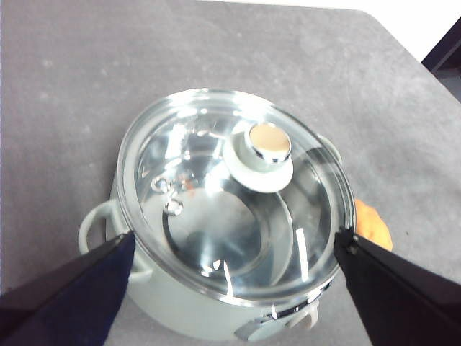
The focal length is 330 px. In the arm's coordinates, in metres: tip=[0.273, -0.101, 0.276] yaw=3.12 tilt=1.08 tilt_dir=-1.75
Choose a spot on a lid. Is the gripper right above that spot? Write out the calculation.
Lid: at (243, 237)
Spot straight below the gripper: below the picture
Offset right in the picture ≈ 0.076 m
Offset up in the picture ≈ 0.131 m
Picture right, in the arm's axes = (cos(yaw), sin(yaw)) = (cos(3.12), sin(3.12)) = (-1.000, 0.022)
Picture up, in the arm's axes = (-sin(yaw), cos(yaw)) = (-0.022, -1.000)
Move = offset right × picture right + offset up × picture up = 0.076 × (-1.000, 0.022) + 0.131 × (-0.022, -1.000) = (-0.079, -0.129) m
Goal = tip + move = (0.273, -0.101) + (-0.079, -0.129) = (0.194, -0.230) m
Distance to move = √((-0.079)² + (-0.129)²) = 0.151 m
Lined up (within 0.02 m)? 0.151 ≥ 0.02, so no
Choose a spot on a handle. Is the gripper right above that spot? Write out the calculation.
Handle: at (104, 210)
Spot straight below the gripper: below the picture
Offset right in the picture ≈ -0.074 m
Offset up in the picture ≈ 0.090 m
Picture right, in the arm's axes = (cos(yaw), sin(yaw)) = (cos(3.12), sin(3.12)) = (-1.000, 0.022)
Picture up, in the arm's axes = (-sin(yaw), cos(yaw)) = (-0.022, -1.000)
Move = offset right × picture right + offset up × picture up = -0.074 × (-1.000, 0.022) + 0.090 × (-0.022, -1.000) = (0.072, -0.092) m
Goal = tip + move = (0.273, -0.101) + (0.072, -0.092) = (0.345, -0.193) m
Distance to move = √(0.072² + (-0.092)²) = 0.117 m
Lined up (within 0.02 m)? 0.117 ≥ 0.02, so no
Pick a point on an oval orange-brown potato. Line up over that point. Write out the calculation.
Oval orange-brown potato: at (372, 227)
Spot straight below the gripper: below the picture
Offset right in the picture ≈ 0.253 m
Offset up in the picture ≈ 0.164 m
Picture right, in the arm's axes = (cos(yaw), sin(yaw)) = (cos(3.12), sin(3.12)) = (-1.000, 0.022)
Picture up, in the arm's axes = (-sin(yaw), cos(yaw)) = (-0.022, -1.000)
Move = offset right × picture right + offset up × picture up = 0.253 × (-1.000, 0.022) + 0.164 × (-0.022, -1.000) = (-0.257, -0.158) m
Goal = tip + move = (0.273, -0.101) + (-0.257, -0.158) = (0.016, -0.259) m
Distance to move = √((-0.257)² + (-0.158)²) = 0.302 m
Lined up before moving (within 0.02 m)? 0.302 ≥ 0.02, so no
